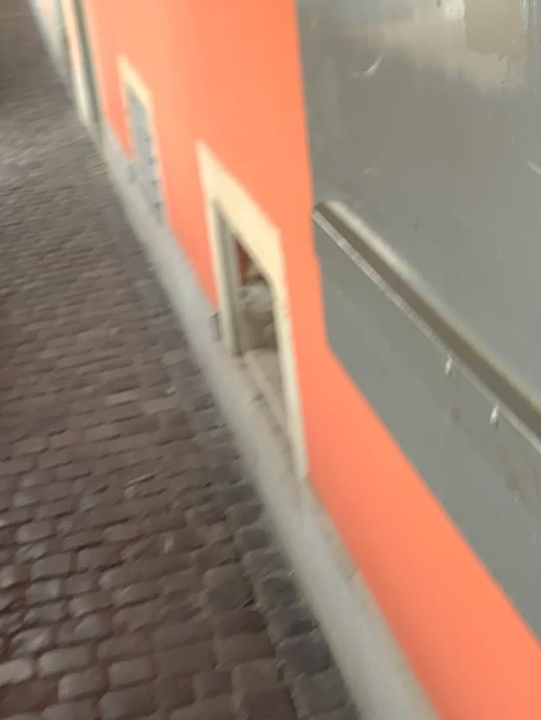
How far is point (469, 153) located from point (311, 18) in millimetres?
600

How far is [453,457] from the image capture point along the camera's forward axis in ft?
3.53

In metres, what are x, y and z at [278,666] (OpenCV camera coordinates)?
(0.01, 0.58, 2.32)

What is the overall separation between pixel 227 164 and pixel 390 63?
1.59 m

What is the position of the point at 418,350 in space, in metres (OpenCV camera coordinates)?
(0.14, -0.01, 1.13)

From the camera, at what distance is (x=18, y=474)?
3.15 metres

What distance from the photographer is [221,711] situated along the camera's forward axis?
223 cm

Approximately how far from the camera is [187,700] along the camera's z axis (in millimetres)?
2261

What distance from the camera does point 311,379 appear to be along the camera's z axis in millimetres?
2217

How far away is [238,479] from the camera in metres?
2.98

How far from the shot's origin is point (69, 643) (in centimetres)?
245

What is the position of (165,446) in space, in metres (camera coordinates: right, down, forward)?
(-0.28, 0.23, 3.20)

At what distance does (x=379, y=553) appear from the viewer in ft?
6.44

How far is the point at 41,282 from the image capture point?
176 inches
